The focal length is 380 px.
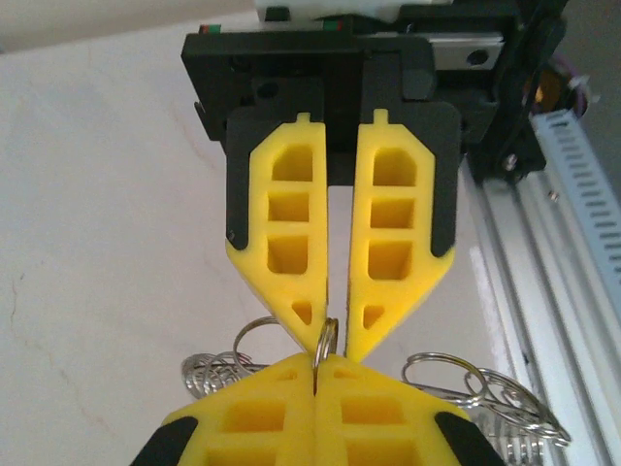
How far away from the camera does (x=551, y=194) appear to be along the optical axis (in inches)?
14.02

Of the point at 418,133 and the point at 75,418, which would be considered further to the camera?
the point at 75,418

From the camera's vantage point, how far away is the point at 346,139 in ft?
0.438

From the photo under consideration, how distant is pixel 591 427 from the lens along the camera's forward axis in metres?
0.273

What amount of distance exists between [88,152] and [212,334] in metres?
0.304

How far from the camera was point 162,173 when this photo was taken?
44.6 centimetres

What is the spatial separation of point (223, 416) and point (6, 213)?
528 millimetres

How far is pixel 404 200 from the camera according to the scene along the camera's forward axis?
0.312 feet

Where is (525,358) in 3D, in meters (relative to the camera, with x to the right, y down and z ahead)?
(0.171, 0.100, 0.301)

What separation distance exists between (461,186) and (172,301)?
0.306 metres

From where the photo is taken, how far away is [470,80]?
0.121 m

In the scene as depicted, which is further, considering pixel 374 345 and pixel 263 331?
pixel 263 331

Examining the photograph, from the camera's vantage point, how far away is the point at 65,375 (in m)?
0.350

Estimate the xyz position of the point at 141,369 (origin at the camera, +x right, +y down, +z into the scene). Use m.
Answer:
(-0.153, 0.124, 0.342)

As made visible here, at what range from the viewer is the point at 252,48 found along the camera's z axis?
0.105 meters

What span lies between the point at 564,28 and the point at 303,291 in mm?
344

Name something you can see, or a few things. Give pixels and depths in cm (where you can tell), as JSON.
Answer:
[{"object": "slotted aluminium rail", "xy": [572, 194], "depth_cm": 35.7}, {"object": "keyring", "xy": [328, 336]}]

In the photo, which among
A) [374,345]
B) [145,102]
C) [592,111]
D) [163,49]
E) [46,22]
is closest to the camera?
[374,345]
